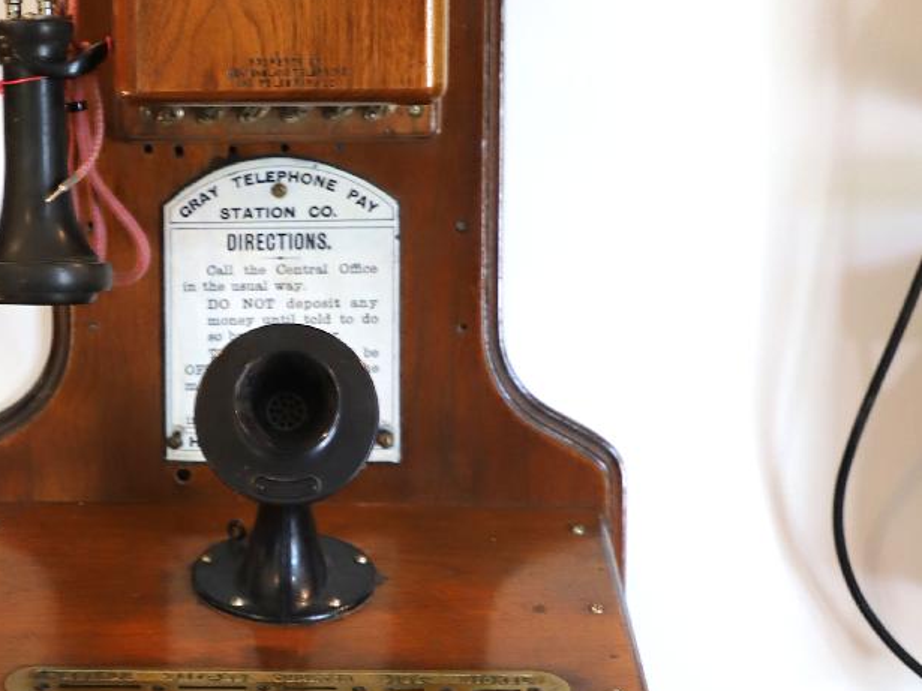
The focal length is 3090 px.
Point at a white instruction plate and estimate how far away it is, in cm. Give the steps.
Location: (279, 276)
Edge pixels: (165, 327), (396, 227)
Size in the image = sqrt((396 - 165)**2 + (327 - 227)**2) = 252 px
Physical size ~ 13.4 cm
Depth = focal length * physical size / size in the image = 3090 * 13.4 / 252 = 164.3 cm
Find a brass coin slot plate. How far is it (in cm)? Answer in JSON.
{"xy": [281, 688], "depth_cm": 142.7}
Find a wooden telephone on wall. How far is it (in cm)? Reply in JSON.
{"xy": [255, 679], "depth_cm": 143.5}
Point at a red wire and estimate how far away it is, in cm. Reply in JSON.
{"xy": [96, 110], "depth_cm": 159.9}
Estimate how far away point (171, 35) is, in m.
1.46
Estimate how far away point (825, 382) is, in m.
1.68
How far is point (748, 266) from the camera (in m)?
1.67
